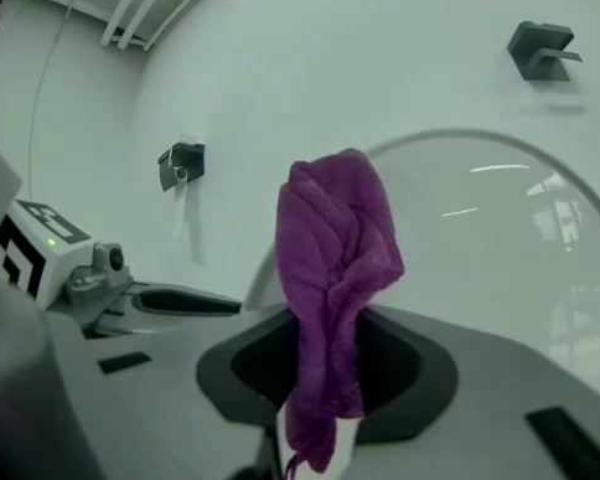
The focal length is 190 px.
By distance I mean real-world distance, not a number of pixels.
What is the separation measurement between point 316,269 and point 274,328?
0.035 meters

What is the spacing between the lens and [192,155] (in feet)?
1.901

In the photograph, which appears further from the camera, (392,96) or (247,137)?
(247,137)

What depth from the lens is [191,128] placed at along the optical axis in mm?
630

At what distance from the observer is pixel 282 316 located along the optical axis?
9.2 centimetres

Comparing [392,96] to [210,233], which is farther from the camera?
[210,233]

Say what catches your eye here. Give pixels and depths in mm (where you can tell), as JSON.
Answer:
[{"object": "cloth", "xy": [334, 254], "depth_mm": 98}, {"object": "lid", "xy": [520, 254]}]

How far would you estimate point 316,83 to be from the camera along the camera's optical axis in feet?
1.230

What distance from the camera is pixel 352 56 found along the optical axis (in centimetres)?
31.8

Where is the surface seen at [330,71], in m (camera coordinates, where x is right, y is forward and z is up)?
(0.065, 0.352, 0.422)

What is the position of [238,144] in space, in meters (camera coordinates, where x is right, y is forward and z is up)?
(-0.195, 0.517, 0.284)

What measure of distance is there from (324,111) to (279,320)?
45.5 centimetres

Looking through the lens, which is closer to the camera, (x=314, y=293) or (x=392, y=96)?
(x=314, y=293)

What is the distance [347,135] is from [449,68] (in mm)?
286

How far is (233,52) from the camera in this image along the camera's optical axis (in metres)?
0.496

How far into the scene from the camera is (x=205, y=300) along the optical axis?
0.158 m

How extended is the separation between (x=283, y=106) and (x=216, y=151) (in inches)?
11.14

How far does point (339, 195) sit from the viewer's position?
0.330 ft
